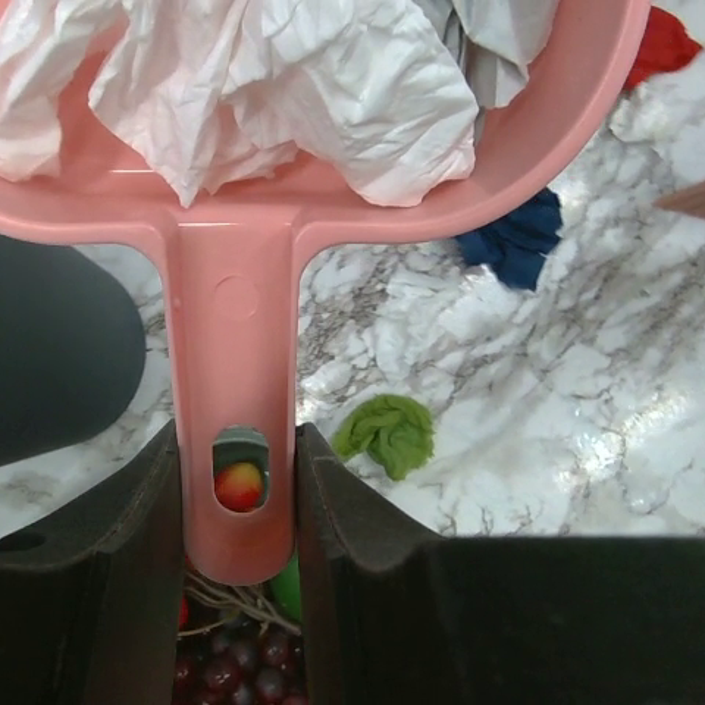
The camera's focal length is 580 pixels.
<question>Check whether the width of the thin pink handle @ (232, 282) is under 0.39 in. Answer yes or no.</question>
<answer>No</answer>
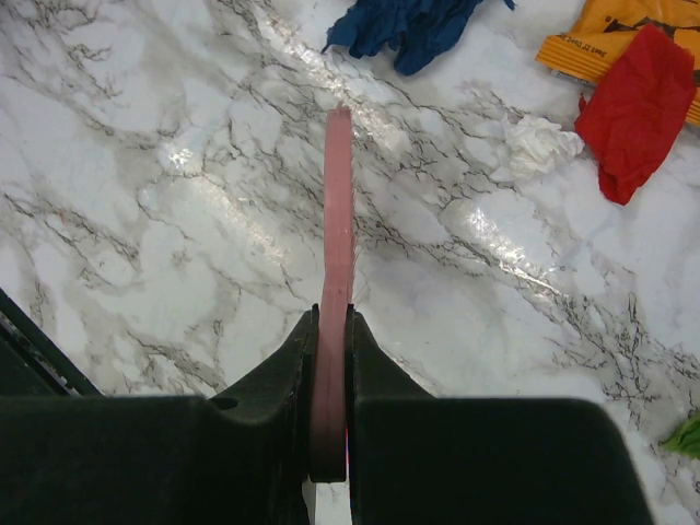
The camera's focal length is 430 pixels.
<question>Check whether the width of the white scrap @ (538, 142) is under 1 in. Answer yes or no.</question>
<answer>No</answer>
